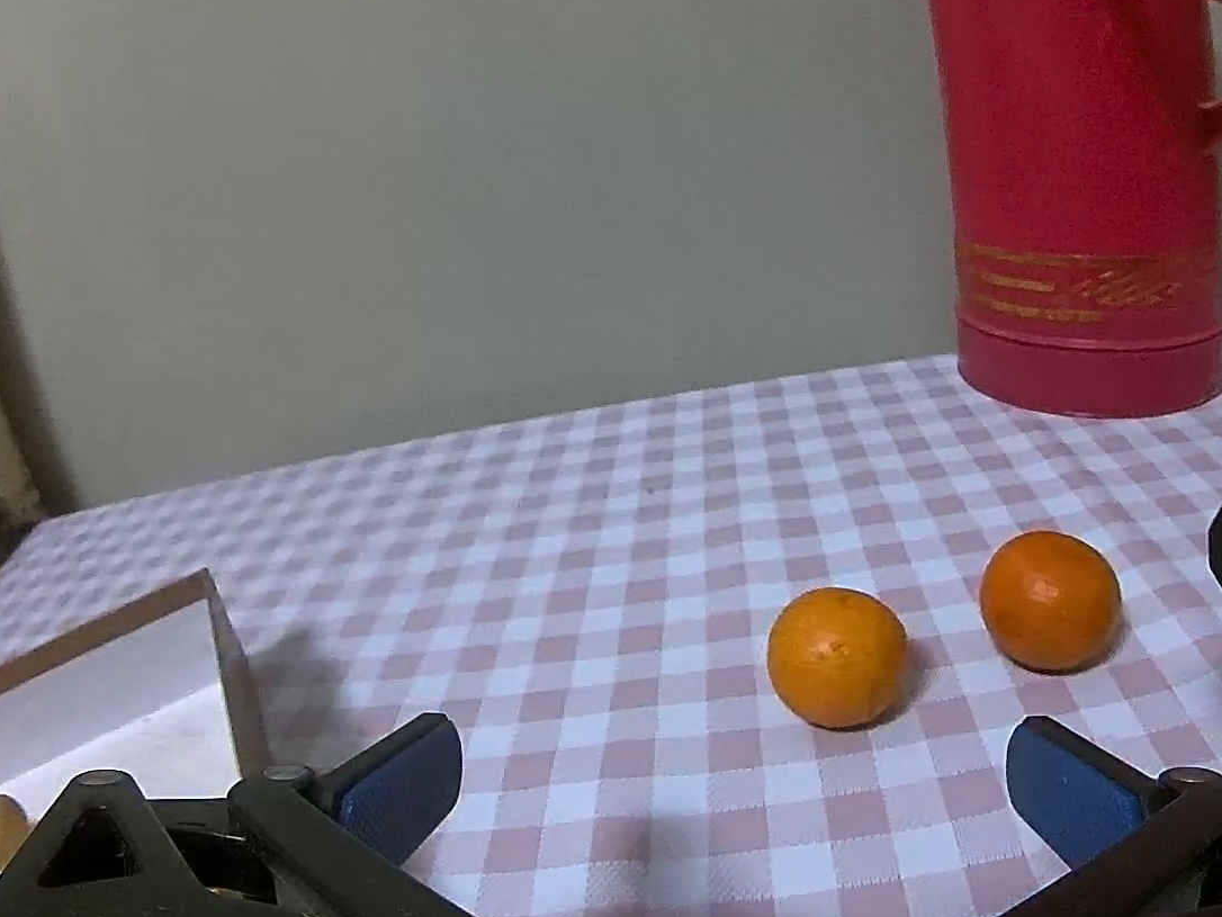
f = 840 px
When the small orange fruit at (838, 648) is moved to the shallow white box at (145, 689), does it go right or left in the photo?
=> left
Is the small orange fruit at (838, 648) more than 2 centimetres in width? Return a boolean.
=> true
